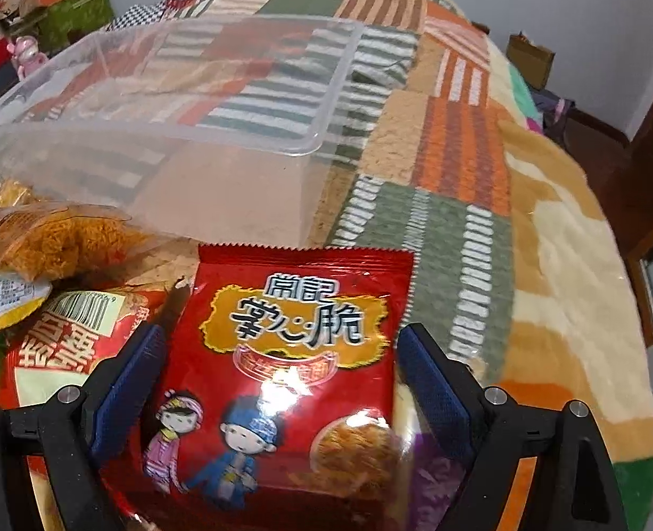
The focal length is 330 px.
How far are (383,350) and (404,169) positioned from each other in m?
0.127

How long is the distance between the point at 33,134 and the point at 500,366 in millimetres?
269

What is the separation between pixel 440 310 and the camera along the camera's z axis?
0.462 feet

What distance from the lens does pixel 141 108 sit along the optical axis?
0.759 ft

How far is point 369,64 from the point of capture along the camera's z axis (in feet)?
0.972

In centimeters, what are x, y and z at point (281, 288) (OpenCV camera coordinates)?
(-1.7, 0.9, 12.3)

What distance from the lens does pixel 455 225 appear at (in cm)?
17.2

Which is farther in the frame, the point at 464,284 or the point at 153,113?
the point at 153,113

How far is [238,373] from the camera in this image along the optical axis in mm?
97

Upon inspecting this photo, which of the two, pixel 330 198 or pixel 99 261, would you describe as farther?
pixel 330 198

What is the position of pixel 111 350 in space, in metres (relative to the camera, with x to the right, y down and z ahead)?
(-0.064, 0.027, 0.083)

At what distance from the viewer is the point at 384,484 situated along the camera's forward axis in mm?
82

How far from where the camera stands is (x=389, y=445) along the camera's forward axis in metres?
0.088

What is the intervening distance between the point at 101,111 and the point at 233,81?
0.444 feet

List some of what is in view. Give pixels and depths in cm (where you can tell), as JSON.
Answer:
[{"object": "clear plastic bin", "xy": [160, 113]}, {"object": "red foil snack bag", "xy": [283, 369], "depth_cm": 10.0}]

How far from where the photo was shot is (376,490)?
8.1 centimetres

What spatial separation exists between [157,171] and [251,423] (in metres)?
0.104

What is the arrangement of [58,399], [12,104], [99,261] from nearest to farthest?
[58,399]
[99,261]
[12,104]
